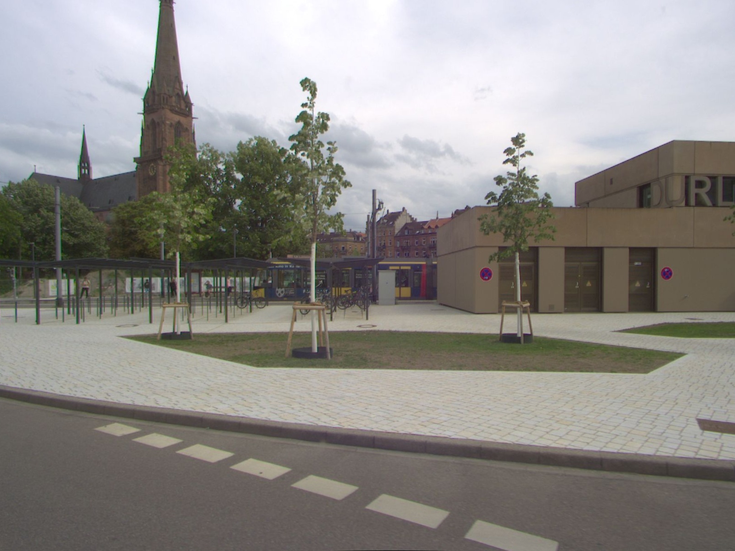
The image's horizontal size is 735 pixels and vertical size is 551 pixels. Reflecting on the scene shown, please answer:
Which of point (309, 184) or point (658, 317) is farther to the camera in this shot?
point (658, 317)

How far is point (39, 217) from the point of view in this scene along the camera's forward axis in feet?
219

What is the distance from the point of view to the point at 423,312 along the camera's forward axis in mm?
21251

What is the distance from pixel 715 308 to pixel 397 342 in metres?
16.3

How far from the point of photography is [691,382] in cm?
693

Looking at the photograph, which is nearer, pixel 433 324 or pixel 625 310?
pixel 433 324

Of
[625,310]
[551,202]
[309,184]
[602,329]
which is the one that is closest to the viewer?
[309,184]

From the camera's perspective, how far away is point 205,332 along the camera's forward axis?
16005 mm

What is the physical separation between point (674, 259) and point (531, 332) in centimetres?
1008

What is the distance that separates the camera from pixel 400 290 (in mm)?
32217

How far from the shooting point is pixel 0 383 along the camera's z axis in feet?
22.8

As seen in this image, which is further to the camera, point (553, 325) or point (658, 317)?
point (658, 317)

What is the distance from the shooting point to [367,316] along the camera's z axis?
19.1m

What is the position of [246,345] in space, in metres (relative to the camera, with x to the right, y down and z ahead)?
(-3.46, 1.93, 13.13)

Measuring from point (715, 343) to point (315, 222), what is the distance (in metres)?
10.5

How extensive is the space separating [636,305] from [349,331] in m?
13.6

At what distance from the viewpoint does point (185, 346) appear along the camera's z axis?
11.7 meters

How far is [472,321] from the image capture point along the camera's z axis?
686 inches

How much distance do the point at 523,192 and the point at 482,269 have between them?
6.68 metres

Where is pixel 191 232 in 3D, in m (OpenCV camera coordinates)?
(-5.61, -1.32, 14.71)

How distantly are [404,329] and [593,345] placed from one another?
638cm

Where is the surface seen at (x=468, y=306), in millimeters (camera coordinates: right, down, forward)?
(4682, 1367, 20655)

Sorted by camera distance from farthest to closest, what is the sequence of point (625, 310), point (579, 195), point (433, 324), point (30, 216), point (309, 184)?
point (30, 216), point (579, 195), point (625, 310), point (433, 324), point (309, 184)
